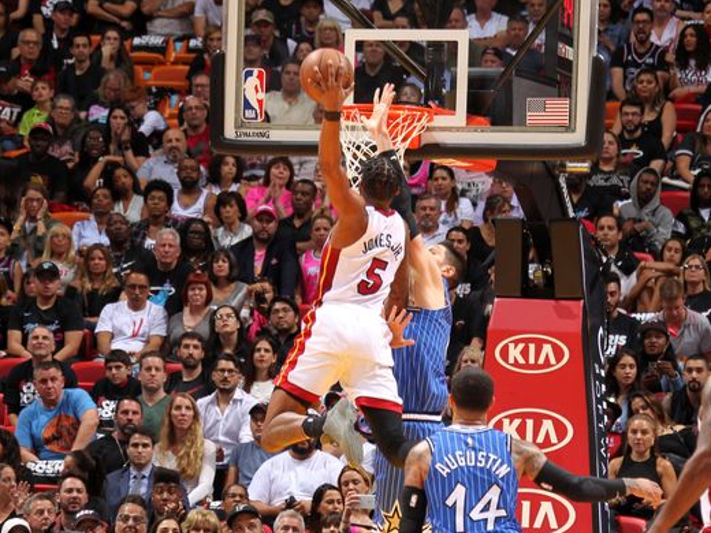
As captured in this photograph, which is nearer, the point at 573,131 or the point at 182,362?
the point at 573,131

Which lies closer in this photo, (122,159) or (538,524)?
(538,524)

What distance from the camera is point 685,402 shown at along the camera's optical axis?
12.9m

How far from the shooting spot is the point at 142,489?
41.4ft

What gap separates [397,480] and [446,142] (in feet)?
5.97

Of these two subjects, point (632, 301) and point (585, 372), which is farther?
point (632, 301)

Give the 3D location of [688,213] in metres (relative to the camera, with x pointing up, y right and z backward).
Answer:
(0.44, 2.77, -15.06)

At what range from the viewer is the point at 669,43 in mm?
17350

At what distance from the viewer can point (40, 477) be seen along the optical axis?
12.9 meters

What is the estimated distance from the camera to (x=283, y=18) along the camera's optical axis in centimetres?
1791

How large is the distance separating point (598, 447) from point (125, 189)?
23.1 ft

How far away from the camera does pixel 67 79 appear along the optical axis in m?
18.0

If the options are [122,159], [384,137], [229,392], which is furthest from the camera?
[122,159]

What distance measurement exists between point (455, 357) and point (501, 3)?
13.8 ft

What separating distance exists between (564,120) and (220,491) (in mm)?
4617

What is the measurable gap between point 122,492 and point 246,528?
1.69m

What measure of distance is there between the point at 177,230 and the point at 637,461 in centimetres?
507

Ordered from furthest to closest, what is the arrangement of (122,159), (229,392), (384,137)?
(122,159) → (229,392) → (384,137)

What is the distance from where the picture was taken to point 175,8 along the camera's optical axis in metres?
18.8

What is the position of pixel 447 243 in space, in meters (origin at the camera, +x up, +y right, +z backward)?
(0.18, 0.72, -14.19)

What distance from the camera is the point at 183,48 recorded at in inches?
730

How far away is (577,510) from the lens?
32.8 ft

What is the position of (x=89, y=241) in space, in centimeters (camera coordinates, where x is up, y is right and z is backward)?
(22, -232, -1574)
